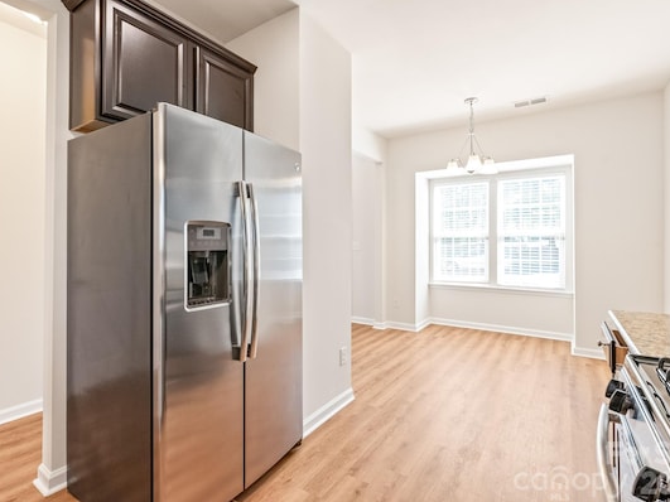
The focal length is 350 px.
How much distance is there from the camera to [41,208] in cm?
270

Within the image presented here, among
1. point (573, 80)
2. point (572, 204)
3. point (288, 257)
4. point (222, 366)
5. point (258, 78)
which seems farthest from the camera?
point (572, 204)

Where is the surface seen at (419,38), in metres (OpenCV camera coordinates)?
(0.65, -1.64, 2.66)

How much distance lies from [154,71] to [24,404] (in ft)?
8.50

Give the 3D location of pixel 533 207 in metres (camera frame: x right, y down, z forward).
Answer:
(2.71, -0.60, 4.78)

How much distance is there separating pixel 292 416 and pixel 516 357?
9.57 feet

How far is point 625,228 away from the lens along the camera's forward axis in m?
3.75

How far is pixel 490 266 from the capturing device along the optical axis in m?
5.09

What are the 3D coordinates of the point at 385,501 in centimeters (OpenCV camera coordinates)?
(25, 124, 174)

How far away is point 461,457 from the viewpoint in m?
2.11

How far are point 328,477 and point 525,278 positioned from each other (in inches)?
161

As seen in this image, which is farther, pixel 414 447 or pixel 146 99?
pixel 414 447

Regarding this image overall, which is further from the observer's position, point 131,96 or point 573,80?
point 573,80

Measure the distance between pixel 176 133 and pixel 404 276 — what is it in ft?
13.7

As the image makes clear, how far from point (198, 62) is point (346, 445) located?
8.44 ft

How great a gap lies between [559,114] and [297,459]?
4460 mm

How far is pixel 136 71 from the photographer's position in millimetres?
1834

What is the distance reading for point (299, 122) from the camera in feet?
7.61

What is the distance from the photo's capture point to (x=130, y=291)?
1.49 m

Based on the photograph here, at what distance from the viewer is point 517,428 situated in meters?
2.43

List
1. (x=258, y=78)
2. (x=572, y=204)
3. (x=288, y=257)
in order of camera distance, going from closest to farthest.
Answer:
(x=288, y=257), (x=258, y=78), (x=572, y=204)

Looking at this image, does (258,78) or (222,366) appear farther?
(258,78)

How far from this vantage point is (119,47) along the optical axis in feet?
5.76
